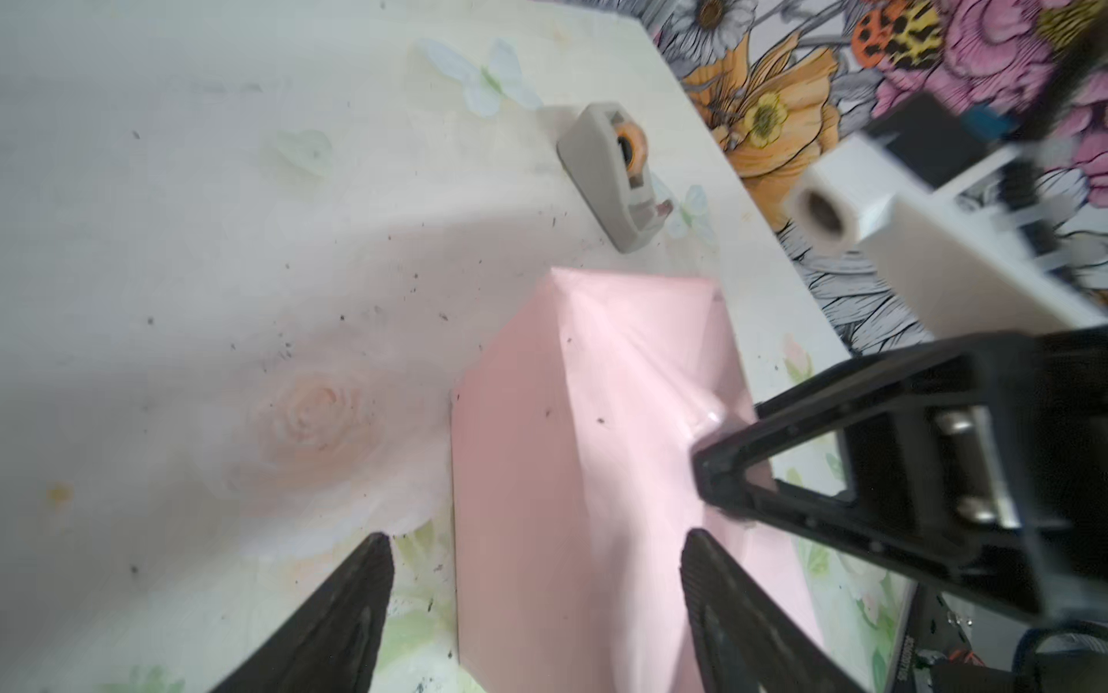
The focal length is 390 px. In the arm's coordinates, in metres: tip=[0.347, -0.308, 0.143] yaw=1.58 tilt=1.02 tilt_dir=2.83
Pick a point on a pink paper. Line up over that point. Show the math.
Pink paper: at (606, 381)
Where the gripper would land: (419, 554)
Error right in the picture ≈ 0.021 m
Error up in the picture ≈ 0.045 m
Picture right, in the arm's axes = (cos(yaw), sin(yaw)) = (cos(1.58), sin(1.58)) = (-0.009, 1.000)
Picture up, in the arm's axes = (-sin(yaw), cos(yaw)) = (-1.000, -0.009)
Move = error right × picture right + error up × picture up = 0.021 × (-0.009, 1.000) + 0.045 × (-1.000, -0.009) = (-0.045, 0.021) m
New position = tip + move = (0.347, -0.308) + (-0.045, 0.021) = (0.302, -0.287) m
Length of the move = √((-0.045)² + 0.021²) = 0.050 m
Lined up to begin with (within 0.02 m)? 0.050 ≥ 0.02, so no
